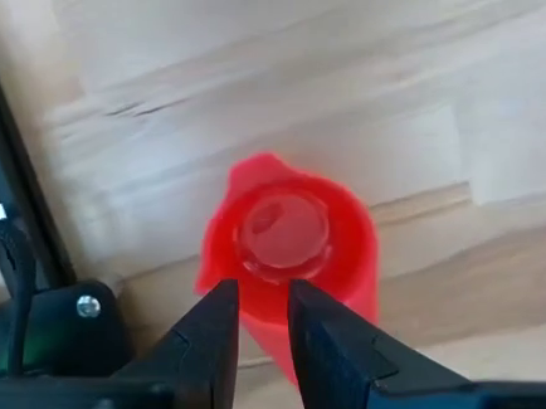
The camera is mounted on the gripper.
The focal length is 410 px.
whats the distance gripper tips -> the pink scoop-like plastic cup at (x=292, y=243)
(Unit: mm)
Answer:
53
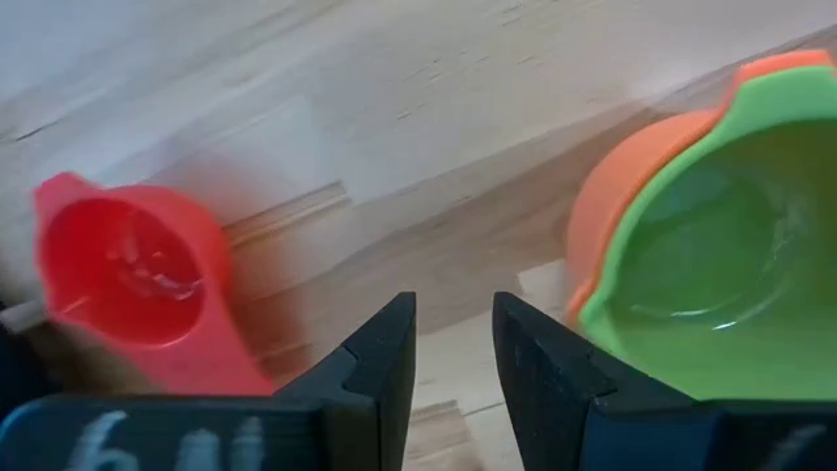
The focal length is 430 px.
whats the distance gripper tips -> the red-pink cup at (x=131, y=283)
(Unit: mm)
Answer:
133
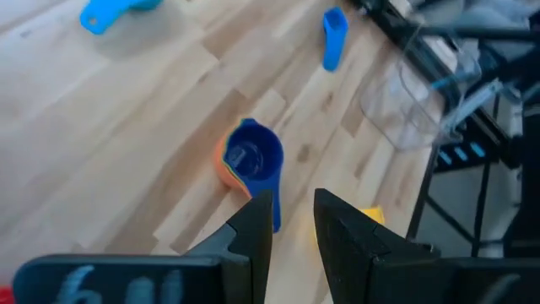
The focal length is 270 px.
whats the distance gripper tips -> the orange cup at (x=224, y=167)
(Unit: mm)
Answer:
232
